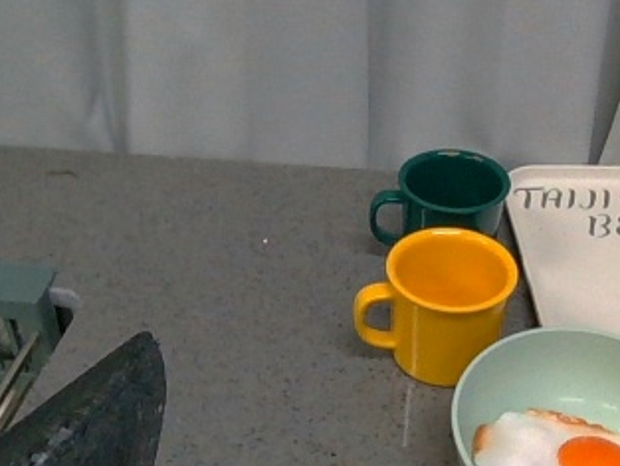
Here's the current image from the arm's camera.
The spot at <341, 98> and the spot at <500, 32>: distance in meters? Just the number.
=> 0.137
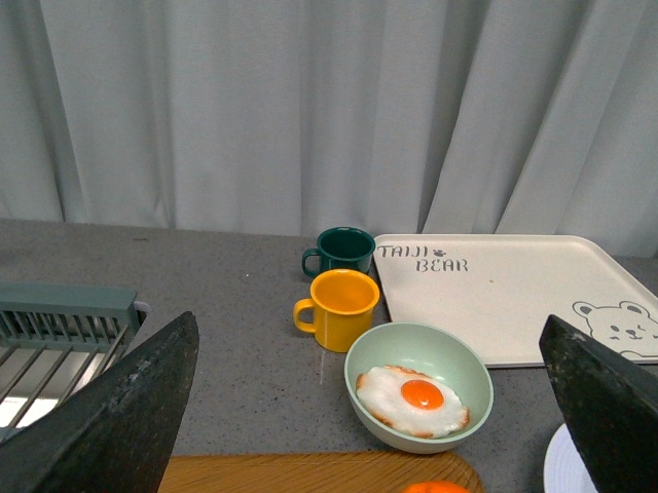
The spot at <23, 100> and the spot at <598, 380>: distance in meters? Just the number.
=> 0.734
